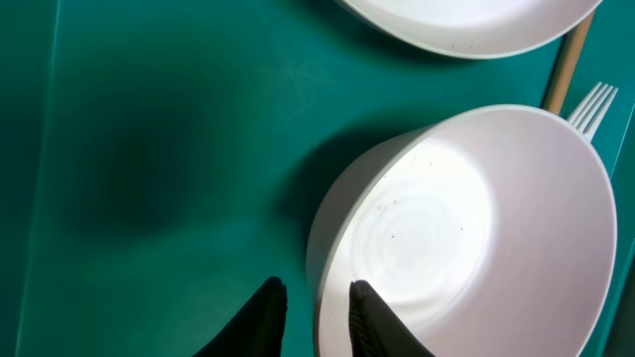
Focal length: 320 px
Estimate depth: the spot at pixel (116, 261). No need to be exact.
0.11 metres

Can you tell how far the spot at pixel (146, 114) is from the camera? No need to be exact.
0.11 metres

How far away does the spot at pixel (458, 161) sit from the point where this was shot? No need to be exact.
0.14 metres

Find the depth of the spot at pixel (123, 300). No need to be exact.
0.11 metres

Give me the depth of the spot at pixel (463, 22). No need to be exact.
0.13 metres

